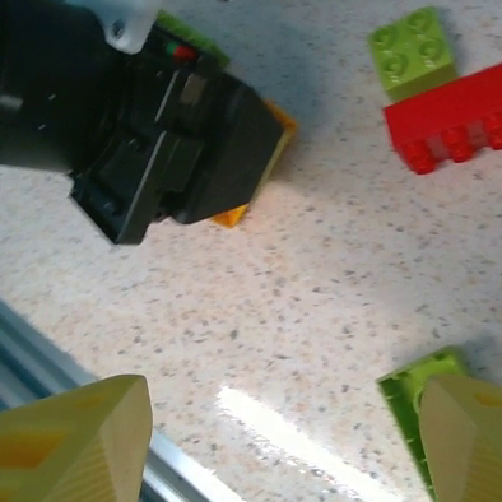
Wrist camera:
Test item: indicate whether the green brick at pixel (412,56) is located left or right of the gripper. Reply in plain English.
To line up with the green brick at pixel (412,56), the gripper must shift right.

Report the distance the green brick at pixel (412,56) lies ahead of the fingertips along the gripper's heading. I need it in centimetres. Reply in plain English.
The fingertips would draw even with the green brick at pixel (412,56) after a forward move of 15.8 centimetres.

